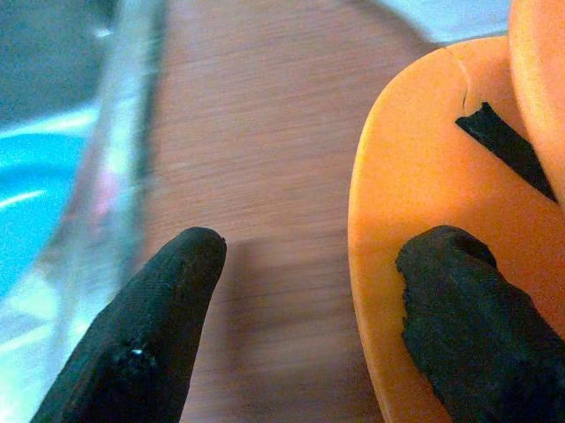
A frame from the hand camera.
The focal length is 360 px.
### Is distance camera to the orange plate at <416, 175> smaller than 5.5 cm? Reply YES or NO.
NO.

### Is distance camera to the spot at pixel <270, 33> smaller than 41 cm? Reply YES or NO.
YES.

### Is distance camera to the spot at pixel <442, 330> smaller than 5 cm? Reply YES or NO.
NO.

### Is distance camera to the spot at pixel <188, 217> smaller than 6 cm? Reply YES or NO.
NO.

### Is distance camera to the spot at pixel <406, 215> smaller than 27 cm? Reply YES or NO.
YES.

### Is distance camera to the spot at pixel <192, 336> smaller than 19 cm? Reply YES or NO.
YES.

